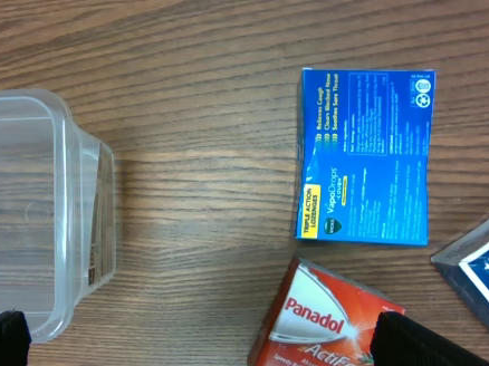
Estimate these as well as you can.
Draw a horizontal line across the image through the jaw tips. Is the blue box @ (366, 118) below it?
No.
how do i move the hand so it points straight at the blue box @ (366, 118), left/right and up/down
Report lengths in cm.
Right by 10.8 cm / up by 2.2 cm.
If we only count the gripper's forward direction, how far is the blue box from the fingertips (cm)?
16.0 cm.
